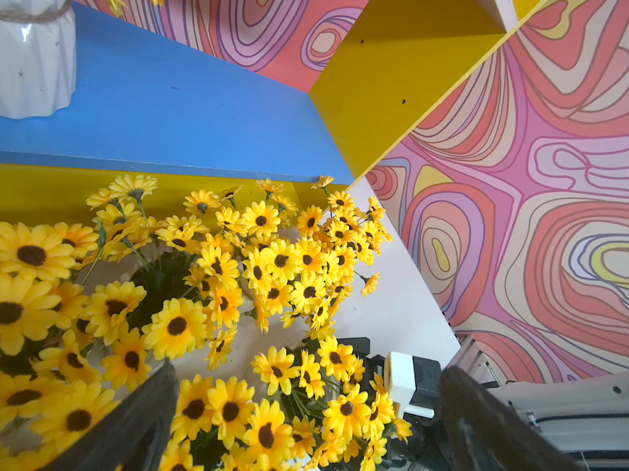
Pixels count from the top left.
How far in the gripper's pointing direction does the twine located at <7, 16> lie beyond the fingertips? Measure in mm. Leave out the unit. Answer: 120
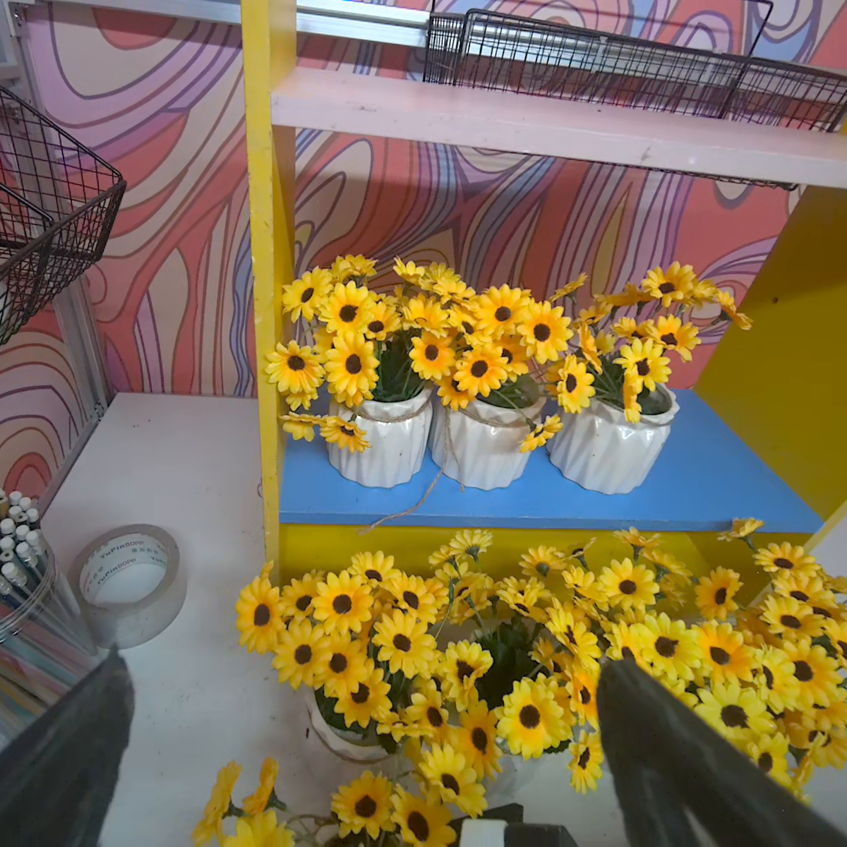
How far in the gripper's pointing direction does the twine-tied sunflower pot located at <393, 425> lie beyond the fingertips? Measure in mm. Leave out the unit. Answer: 265
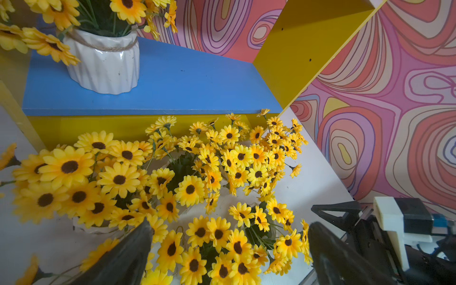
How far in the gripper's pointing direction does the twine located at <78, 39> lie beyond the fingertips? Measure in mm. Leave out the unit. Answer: 148
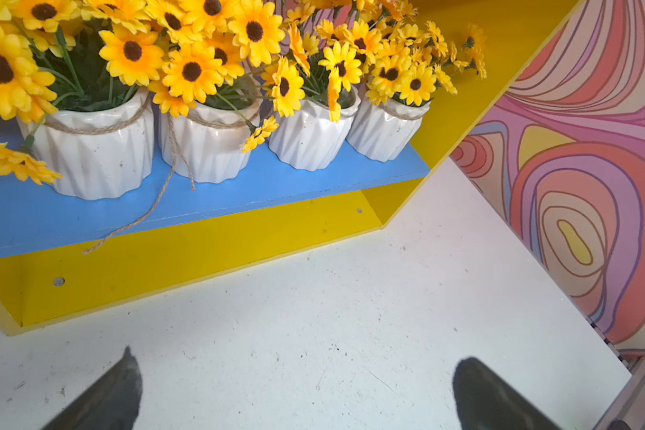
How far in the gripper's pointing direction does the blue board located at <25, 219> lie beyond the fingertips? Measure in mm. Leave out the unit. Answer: 139
